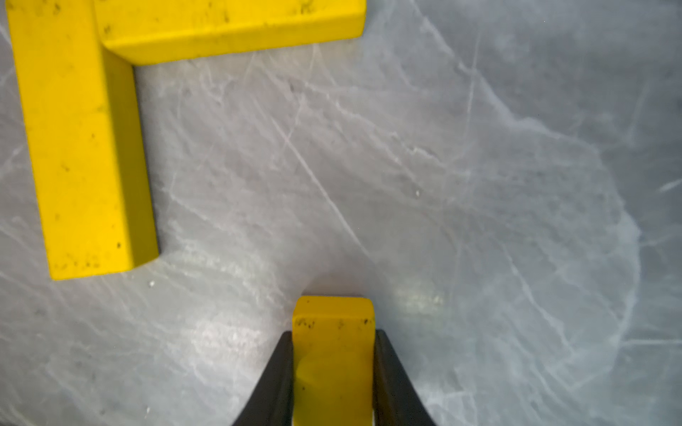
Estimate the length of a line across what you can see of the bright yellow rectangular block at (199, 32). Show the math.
True size ≈ 9.1 cm
Edge pixels: (99, 32), (362, 32)
Apparent size = 362 − 99 = 263 px
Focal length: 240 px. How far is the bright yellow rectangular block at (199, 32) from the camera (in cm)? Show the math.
Distance = focal length × true size / apparent size = 240 × 9.1 / 263 = 8.3 cm
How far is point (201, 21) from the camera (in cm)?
8.0
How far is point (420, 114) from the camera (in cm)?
9.6
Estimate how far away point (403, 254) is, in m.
0.099
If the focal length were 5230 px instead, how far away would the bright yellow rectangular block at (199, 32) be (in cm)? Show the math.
Distance = focal length × true size / apparent size = 5230 × 9.1 / 263 = 181.0 cm
